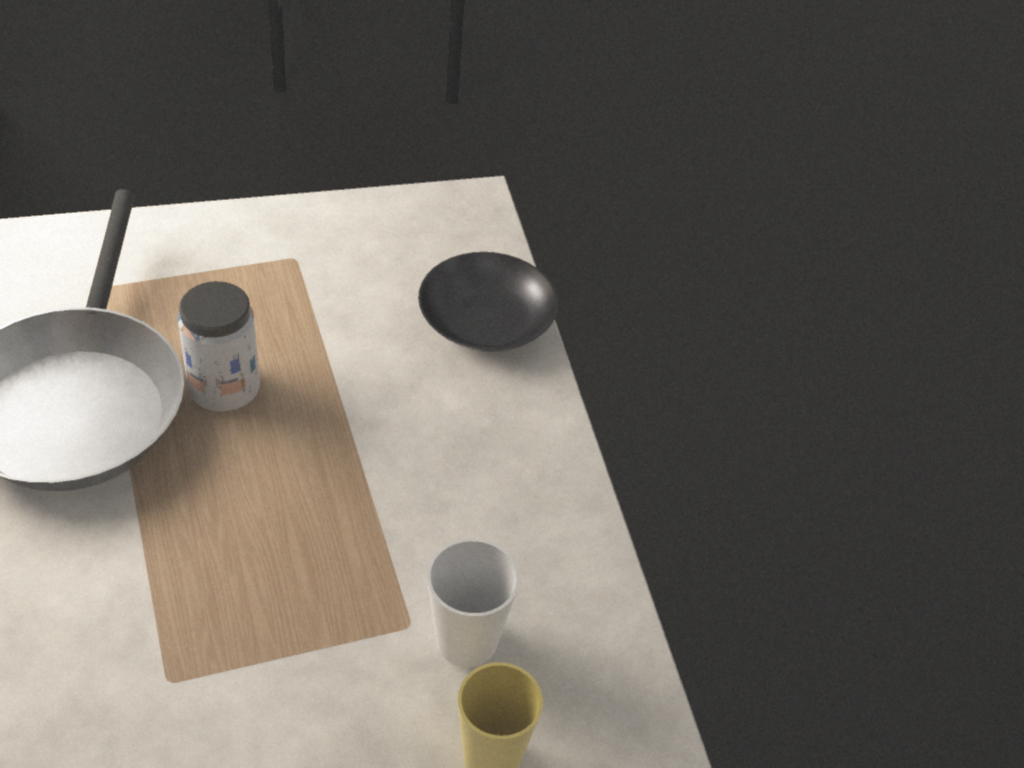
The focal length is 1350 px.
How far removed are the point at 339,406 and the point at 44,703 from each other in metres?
0.431

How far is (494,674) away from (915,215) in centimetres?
200.8

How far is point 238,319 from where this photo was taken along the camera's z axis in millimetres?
1355

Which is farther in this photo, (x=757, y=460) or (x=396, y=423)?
(x=757, y=460)

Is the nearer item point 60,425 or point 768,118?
point 60,425

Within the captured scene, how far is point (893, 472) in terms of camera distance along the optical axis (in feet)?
7.784

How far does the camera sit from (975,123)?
121.99 inches

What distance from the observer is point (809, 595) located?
2.183 m

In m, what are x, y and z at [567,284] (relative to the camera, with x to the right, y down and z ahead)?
(0.108, -0.193, 2.630)

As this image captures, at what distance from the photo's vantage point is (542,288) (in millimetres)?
1570

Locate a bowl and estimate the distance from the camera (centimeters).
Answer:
(488, 301), 157.8 centimeters

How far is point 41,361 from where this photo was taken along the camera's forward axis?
146.1cm

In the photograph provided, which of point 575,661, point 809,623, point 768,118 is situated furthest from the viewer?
point 768,118

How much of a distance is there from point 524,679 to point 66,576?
463mm

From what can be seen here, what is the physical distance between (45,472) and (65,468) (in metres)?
0.019

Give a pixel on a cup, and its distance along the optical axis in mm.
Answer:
(498,712), 1186 mm

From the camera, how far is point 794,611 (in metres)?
2.160

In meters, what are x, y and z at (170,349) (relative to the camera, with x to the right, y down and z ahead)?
(-0.362, -0.037, 1.432)

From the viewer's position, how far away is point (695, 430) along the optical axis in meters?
2.402
